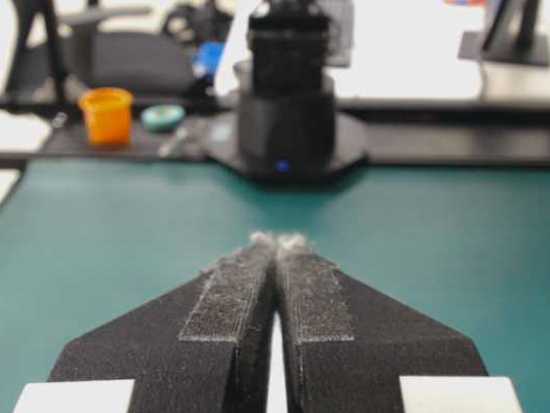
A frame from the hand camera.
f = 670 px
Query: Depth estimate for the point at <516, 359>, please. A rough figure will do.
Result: 54 cm
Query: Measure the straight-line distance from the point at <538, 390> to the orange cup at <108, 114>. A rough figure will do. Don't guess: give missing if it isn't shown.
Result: 59 cm
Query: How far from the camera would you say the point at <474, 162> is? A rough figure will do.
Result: 84 cm
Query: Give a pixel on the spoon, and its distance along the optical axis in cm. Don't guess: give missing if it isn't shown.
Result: missing
